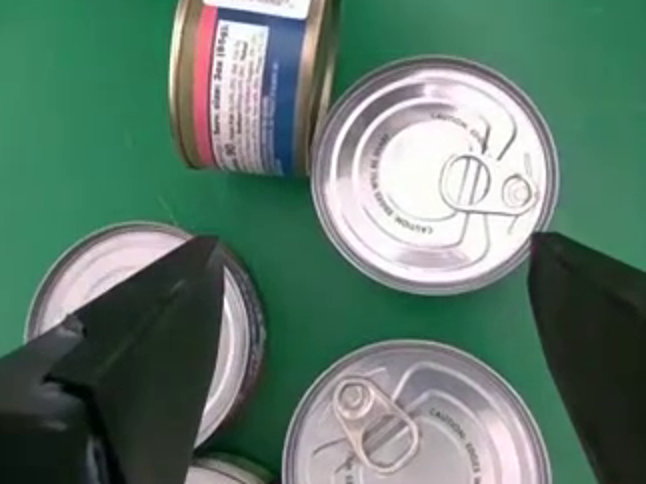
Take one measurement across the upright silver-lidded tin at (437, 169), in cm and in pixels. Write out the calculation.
Actual size ~ 8.6 cm
Edges: (364, 273), (503, 76)
Apparent size = sqrt((503 - 364)**2 + (273 - 76)**2) = 241 px
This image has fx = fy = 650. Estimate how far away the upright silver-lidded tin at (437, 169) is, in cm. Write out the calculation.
Depth = focal length * actual size / apparent size = 650 * 8.6 / 241 = 23.2 cm
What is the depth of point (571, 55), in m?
0.264
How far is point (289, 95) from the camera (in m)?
0.203
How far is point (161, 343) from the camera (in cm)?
7.4
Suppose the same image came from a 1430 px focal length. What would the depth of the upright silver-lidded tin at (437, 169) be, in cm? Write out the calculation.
Depth = focal length * actual size / apparent size = 1430 * 8.6 / 241 = 51.0 cm
